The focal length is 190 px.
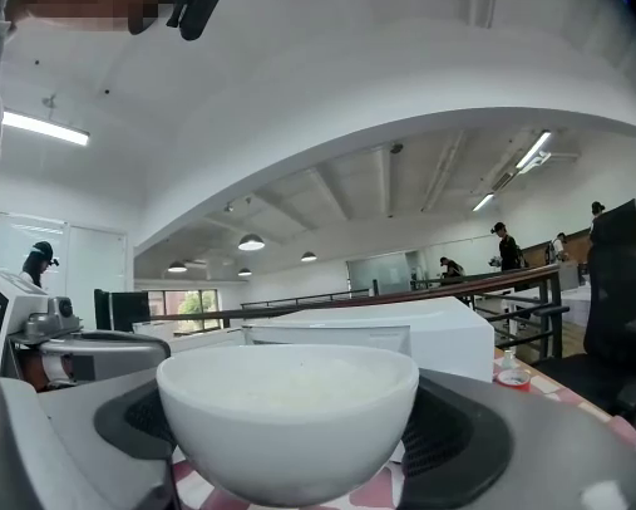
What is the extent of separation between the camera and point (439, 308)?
0.300 meters

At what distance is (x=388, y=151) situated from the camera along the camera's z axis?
11.194 feet

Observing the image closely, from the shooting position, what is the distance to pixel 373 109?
1.275m

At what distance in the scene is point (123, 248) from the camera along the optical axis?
2.010m

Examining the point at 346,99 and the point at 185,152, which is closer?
the point at 346,99

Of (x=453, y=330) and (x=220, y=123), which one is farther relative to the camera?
(x=220, y=123)

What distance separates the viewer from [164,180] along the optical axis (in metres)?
2.113

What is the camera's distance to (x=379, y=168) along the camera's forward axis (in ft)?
13.714

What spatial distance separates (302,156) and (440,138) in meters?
3.402

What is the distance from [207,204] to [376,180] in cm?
412.2

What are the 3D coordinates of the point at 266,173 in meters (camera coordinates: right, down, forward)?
(-0.437, -0.721, 1.567)

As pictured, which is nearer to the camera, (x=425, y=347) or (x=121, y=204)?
(x=425, y=347)

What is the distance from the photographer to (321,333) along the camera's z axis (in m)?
0.291

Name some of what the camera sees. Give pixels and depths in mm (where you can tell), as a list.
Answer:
- white bowl (287,431)
- white microwave (371,330): 253 mm

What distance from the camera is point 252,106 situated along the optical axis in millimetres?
1700

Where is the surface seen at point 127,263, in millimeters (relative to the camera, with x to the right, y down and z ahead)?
(-2870, 66, 2025)

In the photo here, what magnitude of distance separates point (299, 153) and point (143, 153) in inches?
112.55

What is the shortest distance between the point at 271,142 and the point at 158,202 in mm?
1943
